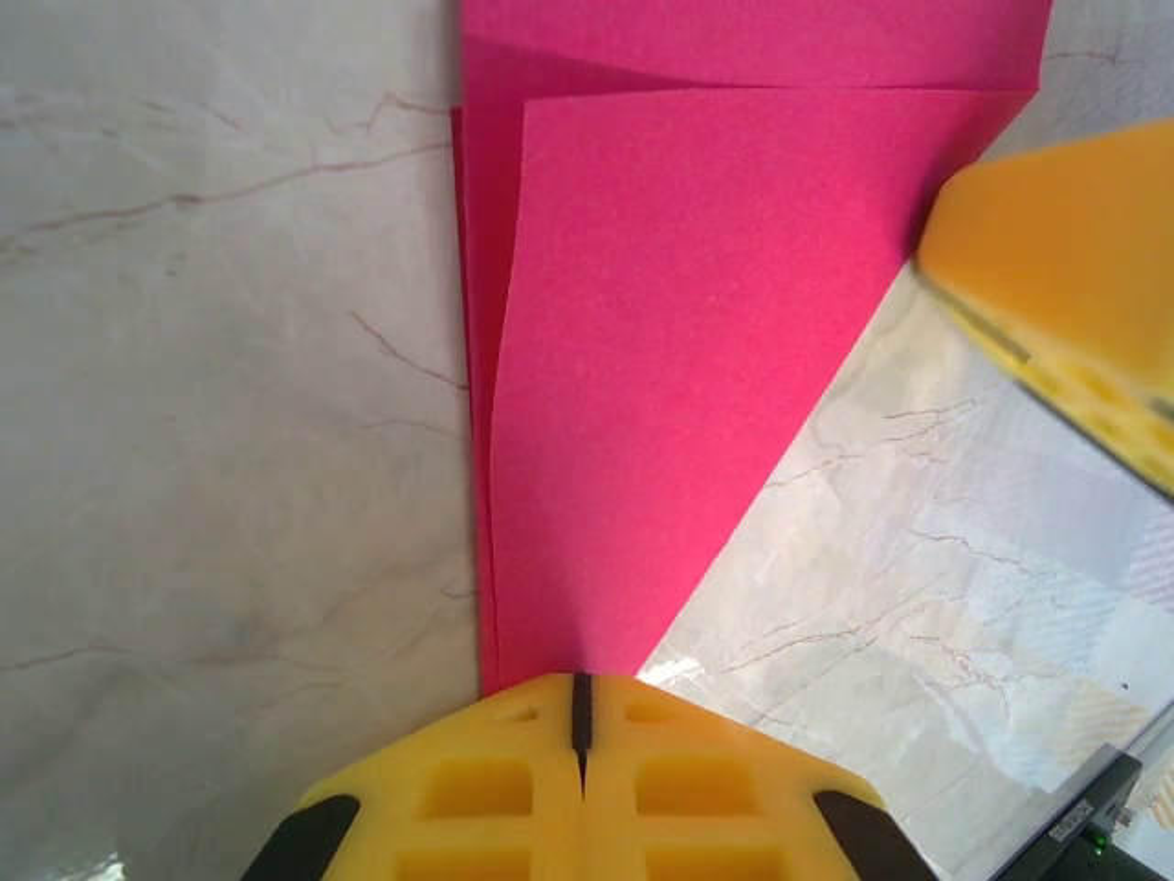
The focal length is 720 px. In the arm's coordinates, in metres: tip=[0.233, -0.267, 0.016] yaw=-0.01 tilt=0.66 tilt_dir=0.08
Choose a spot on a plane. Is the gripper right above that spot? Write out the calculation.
Plane: at (697, 331)
Where the gripper would land: (570, 704)
Gap right in the image: about 0.018 m
Gap up in the image: about 0.047 m
Image right, in the arm's axes = (cos(yaw), sin(yaw)) = (cos(-0.01), sin(-0.01)) = (1.000, -0.010)
Image up, in the arm's axes = (-sin(yaw), cos(yaw)) = (0.010, 1.000)
Move = gap right * image right + gap up * image up = 0.018 * (1.000, -0.010) + 0.047 * (0.010, 1.000) = (0.018, 0.047) m
Goal = tip + move = (0.233, -0.267) + (0.018, 0.047) = (0.251, -0.220) m
Length of the move = sqrt(0.018^2 + 0.047^2) = 0.050 m
Lined up (within 0.02 m)? 0.050 >= 0.02, so no
